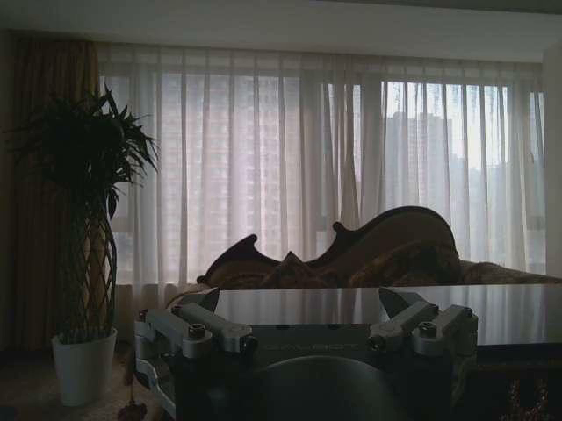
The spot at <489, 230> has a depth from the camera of 2.9 meters.
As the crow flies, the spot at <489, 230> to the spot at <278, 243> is 1.8 meters.
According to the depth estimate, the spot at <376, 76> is 2.8 meters from the camera.
